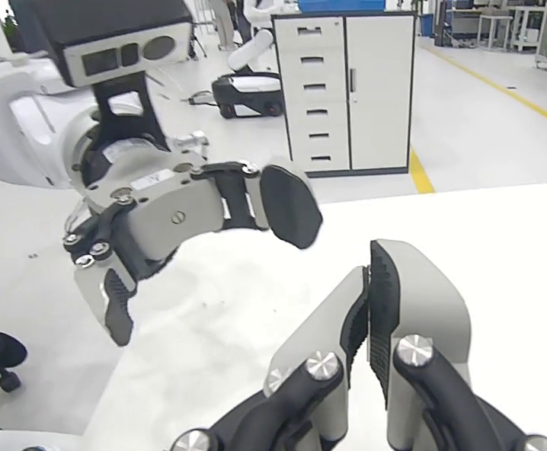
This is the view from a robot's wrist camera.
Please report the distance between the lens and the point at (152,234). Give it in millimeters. 231
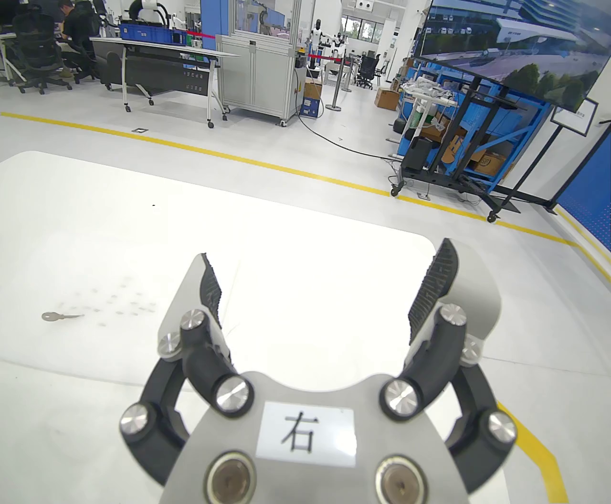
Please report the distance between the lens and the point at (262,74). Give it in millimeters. 2879
